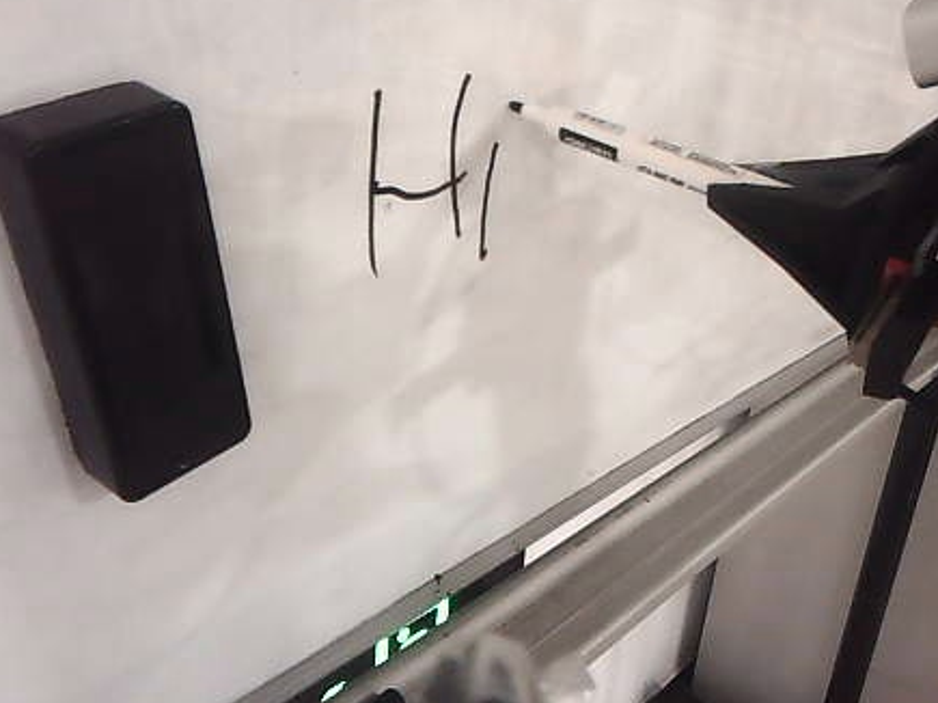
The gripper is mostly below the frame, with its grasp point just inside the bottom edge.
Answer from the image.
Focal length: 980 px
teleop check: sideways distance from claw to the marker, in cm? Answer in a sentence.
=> The left/right gap between the gripper fingers and the marker measures 4.5 cm right.
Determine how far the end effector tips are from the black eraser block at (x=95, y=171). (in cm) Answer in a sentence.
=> The black eraser block at (x=95, y=171) sits 21.8 cm from the gripper's fingertips.
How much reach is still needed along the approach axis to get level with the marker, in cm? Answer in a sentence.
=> In the pointing direction, the distance still to close between the jaws and the marker is 30.9 cm.
